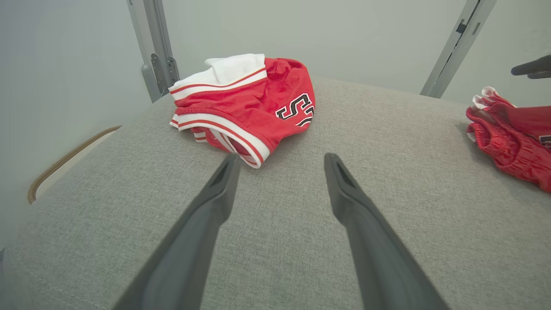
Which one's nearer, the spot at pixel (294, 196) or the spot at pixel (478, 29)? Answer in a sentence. The closer one is the spot at pixel (294, 196).
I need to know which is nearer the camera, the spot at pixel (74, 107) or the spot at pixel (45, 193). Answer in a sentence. It looks like the spot at pixel (45, 193) is nearer.
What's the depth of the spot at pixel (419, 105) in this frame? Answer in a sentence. I'd say 387 mm.
